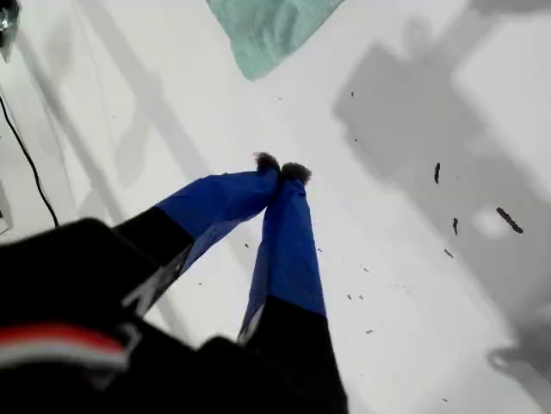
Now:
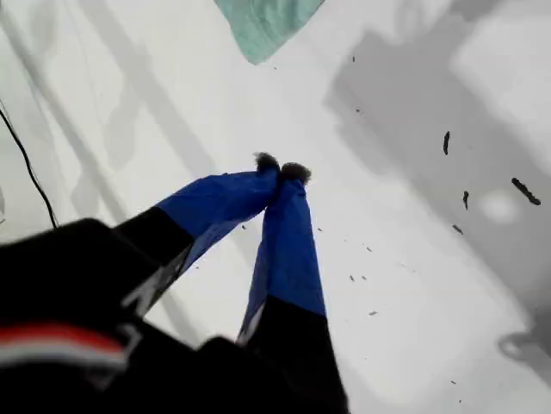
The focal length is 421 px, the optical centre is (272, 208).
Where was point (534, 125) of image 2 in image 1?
[517, 158]
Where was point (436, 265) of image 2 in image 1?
[429, 285]
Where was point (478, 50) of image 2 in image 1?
[466, 89]
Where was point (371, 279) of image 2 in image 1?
[368, 299]
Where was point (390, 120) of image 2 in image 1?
[386, 149]
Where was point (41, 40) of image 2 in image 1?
[57, 63]
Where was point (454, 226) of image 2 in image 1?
[445, 250]
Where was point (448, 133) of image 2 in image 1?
[438, 164]
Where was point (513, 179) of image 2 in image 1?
[498, 208]
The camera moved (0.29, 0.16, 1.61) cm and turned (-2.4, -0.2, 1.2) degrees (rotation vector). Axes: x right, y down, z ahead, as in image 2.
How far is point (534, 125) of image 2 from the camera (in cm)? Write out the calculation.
Same point in image 1: (517, 158)
Lens distortion: small
With the camera's turn undone = (517, 158) rotated by (2.4, 0.2, -1.2) degrees = (519, 135)
Parallax in x = 519 - 534 = -15 px
Pixels from centre = 519 - 272 = 247 px
Depth = (focal length × move right - pixels from centre × move ahead) / parallax = (421 × 0.29 - 247 × 1.61) / (-15) = (122.09 - 397.67) / (-15) = -275.58 / (-15) = 18.4 cm
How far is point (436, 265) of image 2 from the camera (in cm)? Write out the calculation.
Same point in image 1: (429, 285)
Lens distortion: small
With the camera's turn undone = (429, 285) rotated by (2.4, 0.2, -1.2) degrees = (431, 264)
Parallax in x = 431 - 436 = -5 px, too small to triangulate
Depth by eye ≈ 23.6 cm
